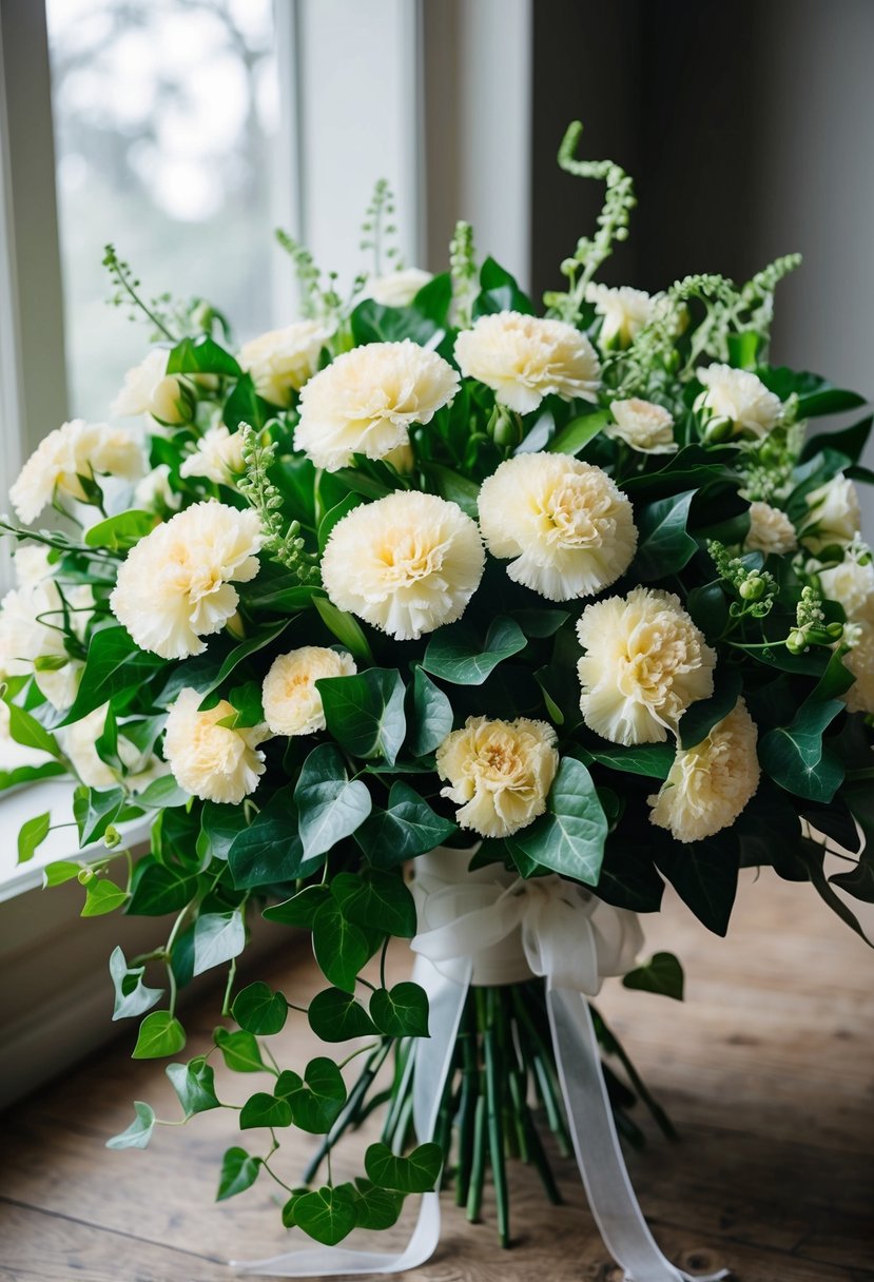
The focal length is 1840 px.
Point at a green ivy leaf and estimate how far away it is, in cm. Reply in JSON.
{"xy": [569, 827], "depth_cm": 76.8}
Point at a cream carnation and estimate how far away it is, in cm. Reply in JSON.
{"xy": [404, 563], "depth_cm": 77.0}
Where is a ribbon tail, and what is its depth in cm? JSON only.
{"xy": [426, 1128], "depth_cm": 90.8}
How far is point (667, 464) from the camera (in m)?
0.869
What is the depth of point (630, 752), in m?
0.788
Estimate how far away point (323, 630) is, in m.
0.841
